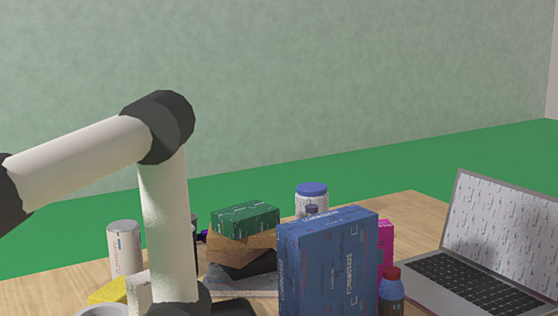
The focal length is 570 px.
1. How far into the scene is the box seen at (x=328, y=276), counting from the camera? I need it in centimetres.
Close to 90.4 centimeters.
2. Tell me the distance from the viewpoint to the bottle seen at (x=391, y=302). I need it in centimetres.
The depth is 95.6 centimeters.
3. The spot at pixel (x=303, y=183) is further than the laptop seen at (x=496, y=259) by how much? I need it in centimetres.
My estimate is 27.1 centimeters.
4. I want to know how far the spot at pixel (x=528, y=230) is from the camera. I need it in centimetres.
That's 109.0 centimeters.
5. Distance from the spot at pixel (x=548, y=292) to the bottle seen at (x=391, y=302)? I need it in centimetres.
31.7 centimeters or so.
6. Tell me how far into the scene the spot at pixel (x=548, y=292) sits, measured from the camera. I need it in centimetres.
I'd say 104.0 centimeters.
